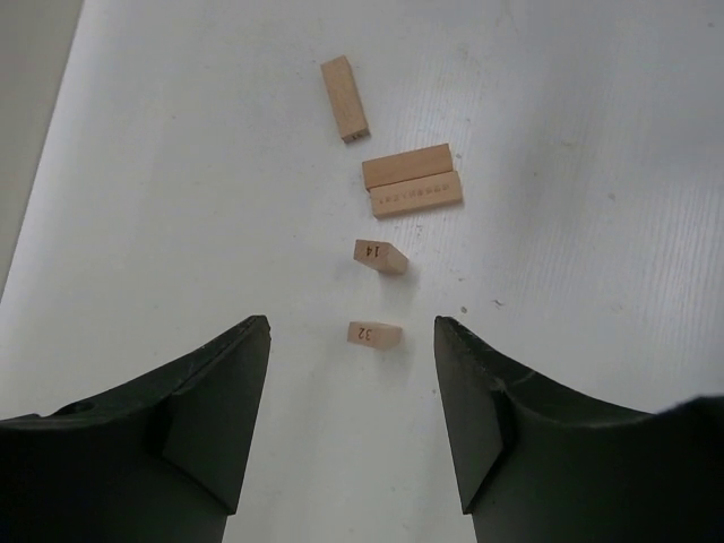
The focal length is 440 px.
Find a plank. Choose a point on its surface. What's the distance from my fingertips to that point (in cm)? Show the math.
Where the fingertips would meet: at (347, 326), depth ~ 14.9 cm
Plank: at (433, 191), depth ~ 36.2 cm
Ahead = object depth - fingertip depth = 36.2 - 14.9 = 21.3 cm
Right of the fingertips ~ 6.2 cm
Down from the fingertips ~ -8.6 cm
Total distance = sqrt(ahead**2 + right**2 + down**2) = sqrt(21.3**2 + 6.2**2 + (-8.6)**2) = 23.8 cm
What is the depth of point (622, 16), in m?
0.351
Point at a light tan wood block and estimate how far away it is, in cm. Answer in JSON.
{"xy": [337, 76], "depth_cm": 39.5}
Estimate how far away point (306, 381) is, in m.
0.387
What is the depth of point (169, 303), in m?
0.429
